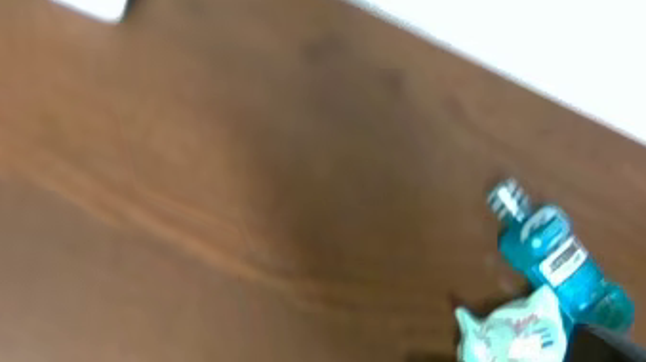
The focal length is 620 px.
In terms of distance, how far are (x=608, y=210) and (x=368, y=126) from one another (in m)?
0.293

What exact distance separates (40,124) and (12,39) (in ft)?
0.296

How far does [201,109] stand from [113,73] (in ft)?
0.289

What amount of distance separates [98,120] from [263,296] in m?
0.213

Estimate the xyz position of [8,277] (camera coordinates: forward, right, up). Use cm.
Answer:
(45.5, -24.5, -7.6)

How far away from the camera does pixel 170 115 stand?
1.837 feet

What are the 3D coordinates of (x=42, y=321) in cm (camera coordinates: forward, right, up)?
(45.5, -21.7, -10.9)

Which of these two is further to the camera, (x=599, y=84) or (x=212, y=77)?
(x=599, y=84)

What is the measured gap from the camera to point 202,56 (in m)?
0.596

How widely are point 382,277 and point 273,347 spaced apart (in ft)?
0.414

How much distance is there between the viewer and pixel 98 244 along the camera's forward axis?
492 millimetres

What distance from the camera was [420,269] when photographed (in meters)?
0.606

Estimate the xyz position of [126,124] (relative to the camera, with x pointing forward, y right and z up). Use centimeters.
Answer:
(53.9, -17.7, 5.1)

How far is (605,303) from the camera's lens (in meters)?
0.633

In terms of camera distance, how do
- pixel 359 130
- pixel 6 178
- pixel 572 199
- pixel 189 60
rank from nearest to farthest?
pixel 6 178 → pixel 189 60 → pixel 359 130 → pixel 572 199

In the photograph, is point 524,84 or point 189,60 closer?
point 189,60

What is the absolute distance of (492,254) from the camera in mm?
646

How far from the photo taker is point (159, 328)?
48.9 cm

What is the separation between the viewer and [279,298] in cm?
53.9

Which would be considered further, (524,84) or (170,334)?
(524,84)

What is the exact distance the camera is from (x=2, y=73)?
0.509 metres

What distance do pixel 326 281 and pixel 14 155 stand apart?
0.293 m

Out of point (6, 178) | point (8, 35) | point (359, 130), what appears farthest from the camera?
point (359, 130)
